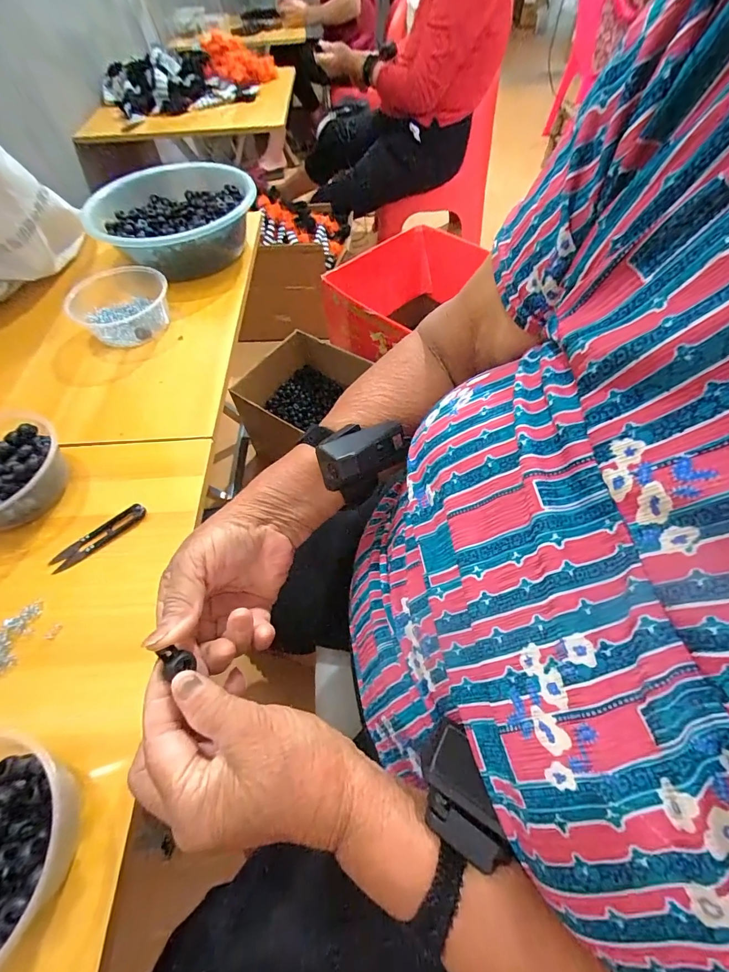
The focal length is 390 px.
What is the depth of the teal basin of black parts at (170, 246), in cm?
68.7
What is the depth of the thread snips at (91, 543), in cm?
41.7
